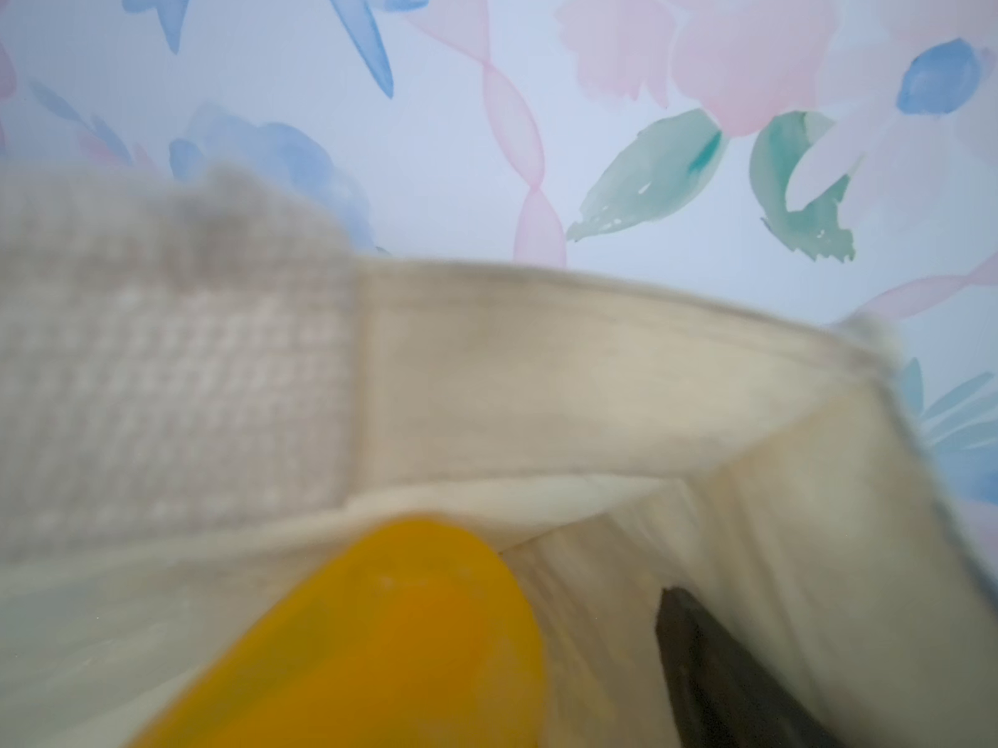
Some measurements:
[request] you're the gripper. is the wallpaper less than 62 cm from your fingertips? Yes or no?
[reply] yes
